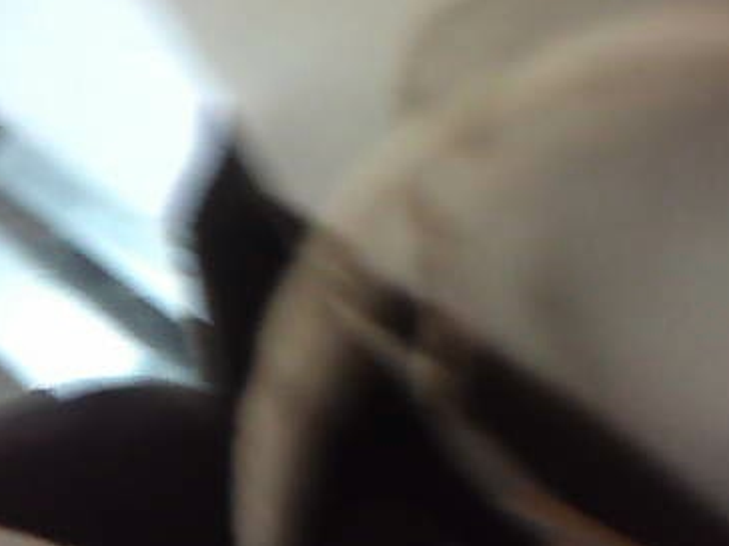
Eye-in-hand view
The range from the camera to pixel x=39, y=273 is 625 millimetres.
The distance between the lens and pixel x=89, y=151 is 342 millimetres.
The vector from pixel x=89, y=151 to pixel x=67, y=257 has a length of 316 millimetres.
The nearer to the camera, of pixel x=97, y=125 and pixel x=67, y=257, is pixel x=97, y=125.
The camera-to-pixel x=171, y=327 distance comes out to 595 millimetres.
